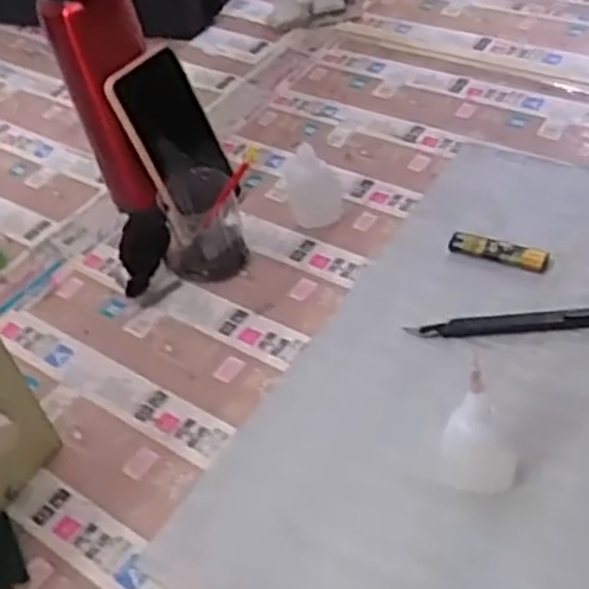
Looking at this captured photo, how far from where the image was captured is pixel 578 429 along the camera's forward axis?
52.0cm

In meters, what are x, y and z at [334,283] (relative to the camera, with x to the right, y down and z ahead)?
(0.034, -0.010, 0.660)

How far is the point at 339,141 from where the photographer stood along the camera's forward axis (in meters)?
0.797

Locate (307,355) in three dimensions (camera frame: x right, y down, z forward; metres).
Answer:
(0.010, 0.046, 0.613)

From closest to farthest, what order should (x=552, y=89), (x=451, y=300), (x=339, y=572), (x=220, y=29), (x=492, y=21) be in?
1. (x=339, y=572)
2. (x=451, y=300)
3. (x=552, y=89)
4. (x=492, y=21)
5. (x=220, y=29)

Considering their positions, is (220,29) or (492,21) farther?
(220,29)

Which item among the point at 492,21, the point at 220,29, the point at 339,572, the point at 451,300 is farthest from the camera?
the point at 220,29

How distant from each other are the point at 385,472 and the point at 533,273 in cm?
20.9

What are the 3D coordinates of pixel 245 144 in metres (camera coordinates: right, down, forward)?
(-0.050, -0.155, 0.815)

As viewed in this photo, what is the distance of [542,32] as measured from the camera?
2.796ft

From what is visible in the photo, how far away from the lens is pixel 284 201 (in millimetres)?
742

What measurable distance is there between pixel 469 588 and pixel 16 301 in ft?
1.475

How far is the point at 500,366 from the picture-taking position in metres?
0.569

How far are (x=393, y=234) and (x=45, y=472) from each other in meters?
0.330

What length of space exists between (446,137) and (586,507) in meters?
0.397

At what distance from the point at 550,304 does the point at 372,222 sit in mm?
178

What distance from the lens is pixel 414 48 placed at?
34.97 inches

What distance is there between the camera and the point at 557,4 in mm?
903

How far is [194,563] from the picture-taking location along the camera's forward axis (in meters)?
0.508

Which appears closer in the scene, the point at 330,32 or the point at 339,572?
the point at 339,572

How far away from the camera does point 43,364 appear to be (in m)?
0.652

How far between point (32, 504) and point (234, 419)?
0.478 ft

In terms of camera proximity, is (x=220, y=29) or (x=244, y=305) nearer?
(x=244, y=305)
